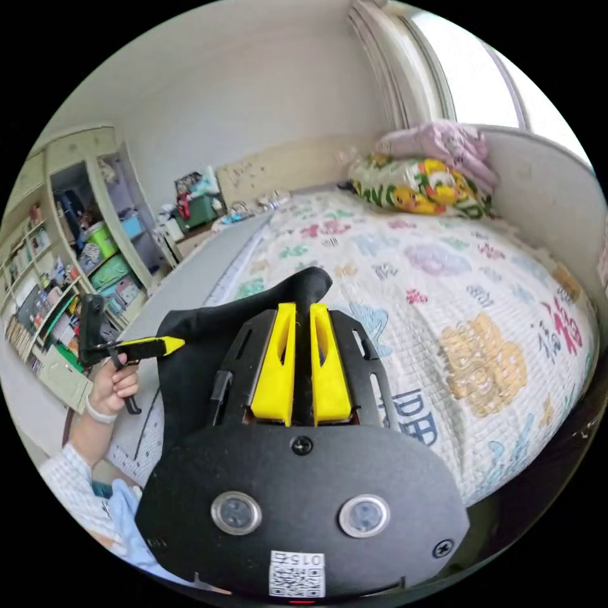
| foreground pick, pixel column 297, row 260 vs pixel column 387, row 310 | pixel column 387, row 310 |
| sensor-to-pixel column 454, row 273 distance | 36.6 centimeters |
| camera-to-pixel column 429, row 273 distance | 38.8 centimeters |
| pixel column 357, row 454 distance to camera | 4.1 centimeters |
